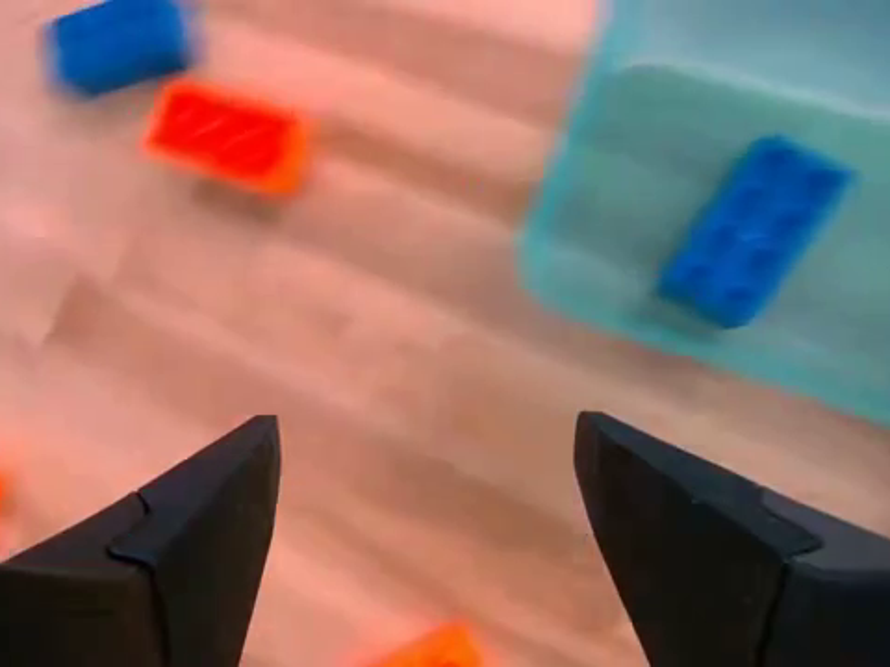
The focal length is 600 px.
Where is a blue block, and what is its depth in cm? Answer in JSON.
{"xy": [751, 226], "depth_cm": 21.7}
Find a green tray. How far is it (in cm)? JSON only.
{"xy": [866, 278], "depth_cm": 22.9}
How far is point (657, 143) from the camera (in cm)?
24.7
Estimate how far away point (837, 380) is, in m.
0.23
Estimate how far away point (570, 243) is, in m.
0.25
